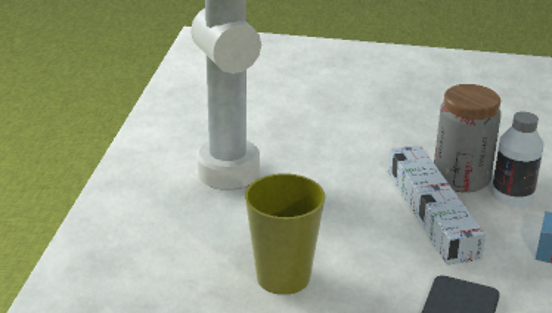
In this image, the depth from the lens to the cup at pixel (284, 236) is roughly 93 cm.
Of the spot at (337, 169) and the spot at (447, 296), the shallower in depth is the spot at (447, 296).
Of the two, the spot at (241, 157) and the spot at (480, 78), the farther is the spot at (480, 78).
